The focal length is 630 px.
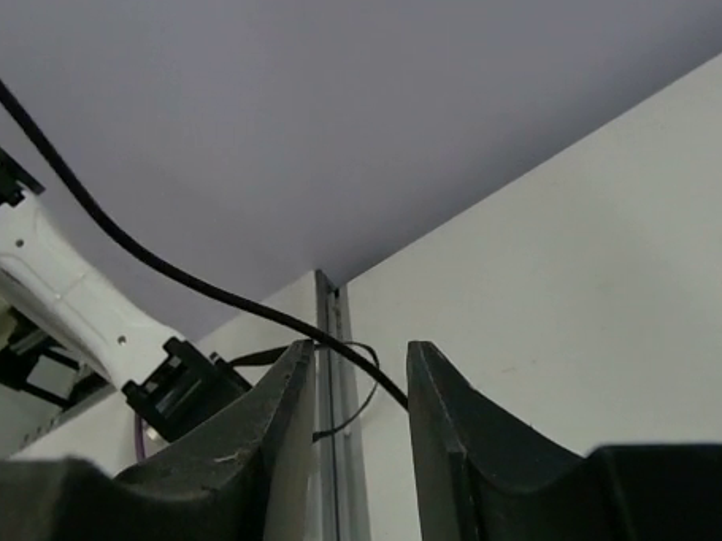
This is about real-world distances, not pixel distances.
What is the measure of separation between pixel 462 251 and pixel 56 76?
473mm

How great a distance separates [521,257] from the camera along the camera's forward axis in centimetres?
60.7

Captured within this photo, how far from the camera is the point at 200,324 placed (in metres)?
0.860

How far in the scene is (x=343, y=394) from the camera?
62.6 cm

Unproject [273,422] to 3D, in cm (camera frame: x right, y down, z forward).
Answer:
(-1.3, 2.3, 9.4)

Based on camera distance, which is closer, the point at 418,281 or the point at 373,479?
the point at 373,479

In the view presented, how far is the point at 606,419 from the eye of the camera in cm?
43.4

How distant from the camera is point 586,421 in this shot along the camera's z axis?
44.3 centimetres

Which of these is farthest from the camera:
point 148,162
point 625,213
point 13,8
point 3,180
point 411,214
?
point 411,214

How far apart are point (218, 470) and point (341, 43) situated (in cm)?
64.2

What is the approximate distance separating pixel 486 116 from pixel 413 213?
14.7 cm

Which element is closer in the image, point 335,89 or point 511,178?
point 335,89

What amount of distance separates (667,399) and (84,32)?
0.632 m

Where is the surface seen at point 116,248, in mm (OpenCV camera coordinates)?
(-307, -28, 785)

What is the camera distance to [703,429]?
0.388 m

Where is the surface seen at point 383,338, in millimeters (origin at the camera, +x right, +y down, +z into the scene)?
(23, 70, 649)

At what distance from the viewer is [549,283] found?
1.842 feet

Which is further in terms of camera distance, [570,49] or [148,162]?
[148,162]

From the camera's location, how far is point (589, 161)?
65.1 cm

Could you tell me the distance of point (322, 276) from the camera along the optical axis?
814 millimetres

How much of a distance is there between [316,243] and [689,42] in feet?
1.606

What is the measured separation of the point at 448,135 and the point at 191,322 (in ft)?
1.399

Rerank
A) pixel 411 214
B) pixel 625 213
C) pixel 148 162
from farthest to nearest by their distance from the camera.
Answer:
1. pixel 411 214
2. pixel 148 162
3. pixel 625 213
